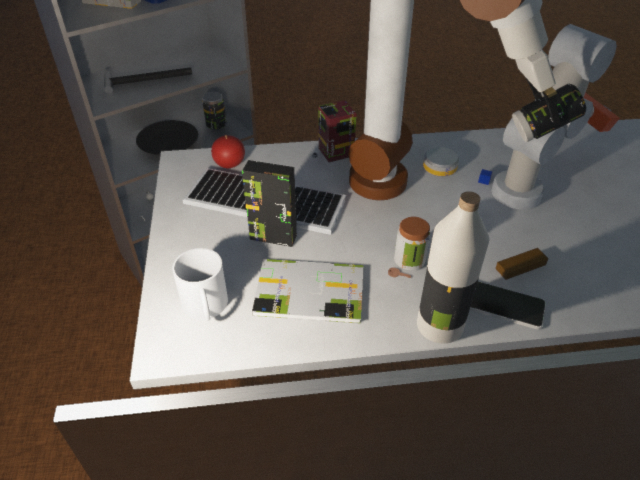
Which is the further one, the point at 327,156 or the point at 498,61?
the point at 498,61

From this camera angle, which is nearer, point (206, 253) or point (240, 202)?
point (206, 253)

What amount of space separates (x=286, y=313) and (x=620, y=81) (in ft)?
11.34

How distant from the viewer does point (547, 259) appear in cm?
118.1

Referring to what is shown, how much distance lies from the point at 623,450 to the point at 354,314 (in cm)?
50.0

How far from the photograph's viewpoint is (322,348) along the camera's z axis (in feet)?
3.42

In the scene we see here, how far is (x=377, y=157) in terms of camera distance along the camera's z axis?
4.156ft

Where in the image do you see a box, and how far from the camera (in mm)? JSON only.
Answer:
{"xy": [270, 202], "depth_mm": 1157}

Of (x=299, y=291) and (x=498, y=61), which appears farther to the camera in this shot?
(x=498, y=61)

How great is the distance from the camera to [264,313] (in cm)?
108.9

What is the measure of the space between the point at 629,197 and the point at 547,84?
552mm

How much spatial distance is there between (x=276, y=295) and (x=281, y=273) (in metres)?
0.06

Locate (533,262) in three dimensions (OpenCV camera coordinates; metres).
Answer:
(0.437, 0.046, 1.171)

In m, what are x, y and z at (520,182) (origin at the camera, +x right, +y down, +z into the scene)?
(0.454, -0.130, 1.295)

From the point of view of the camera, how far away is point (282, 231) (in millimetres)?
1205

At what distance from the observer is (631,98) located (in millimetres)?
3513

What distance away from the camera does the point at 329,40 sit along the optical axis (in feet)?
13.41

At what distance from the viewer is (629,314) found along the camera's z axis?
1.10m
